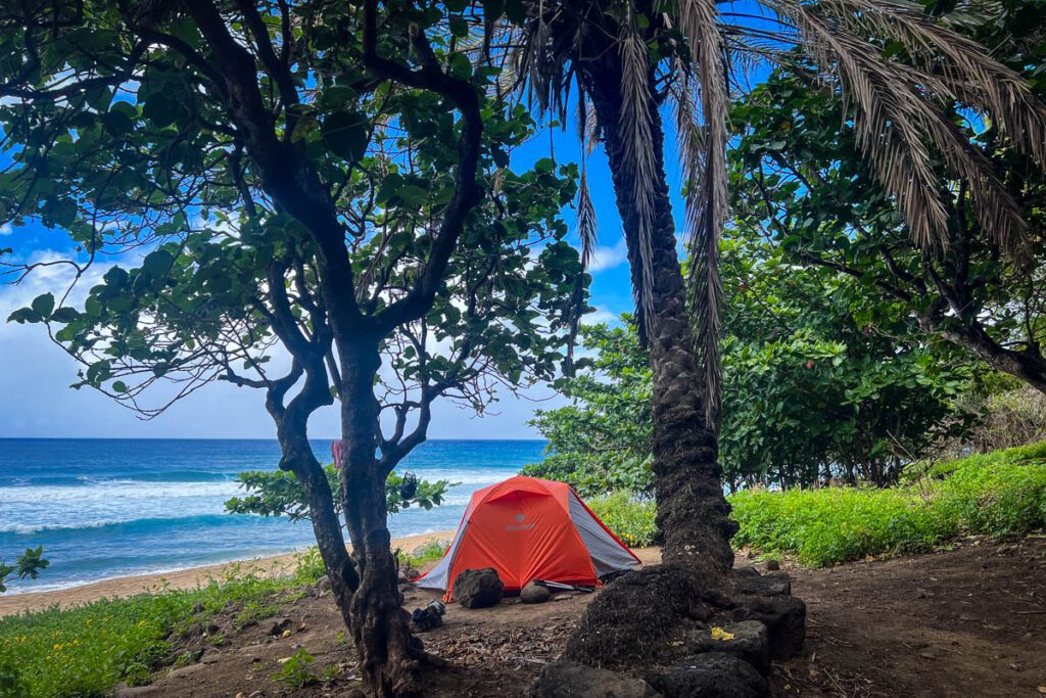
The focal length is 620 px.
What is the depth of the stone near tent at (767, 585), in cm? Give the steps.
Edges: (736, 586), (790, 584)
True size ≈ 34.6 cm
Apparent size = sqrt((790 - 736)^2 + (586 - 584)^2) = 54 px
Distance = focal length * true size / apparent size = 620 * 34.6 / 54 = 397.3 cm
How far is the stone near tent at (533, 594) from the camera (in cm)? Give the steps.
Edges: (519, 593), (551, 593)
True size ≈ 34.6 cm
Apparent size = 551 - 519 = 32 px
Distance = focal length * true size / apparent size = 620 * 34.6 / 32 = 670.4 cm
